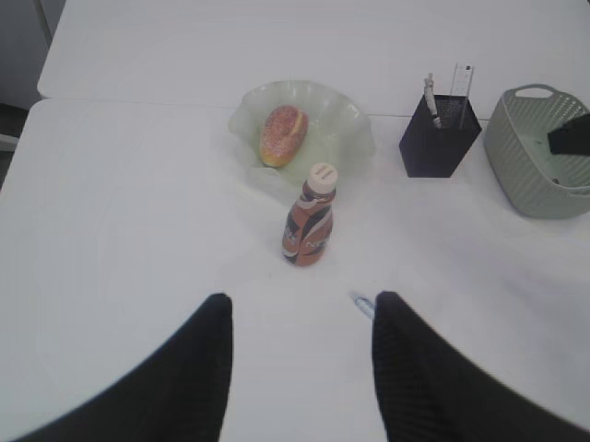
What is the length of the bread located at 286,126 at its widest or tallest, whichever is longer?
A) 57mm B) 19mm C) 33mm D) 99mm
D

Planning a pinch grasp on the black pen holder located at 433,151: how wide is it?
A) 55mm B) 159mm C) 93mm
C

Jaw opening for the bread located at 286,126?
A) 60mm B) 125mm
A

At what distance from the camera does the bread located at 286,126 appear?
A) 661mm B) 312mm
A

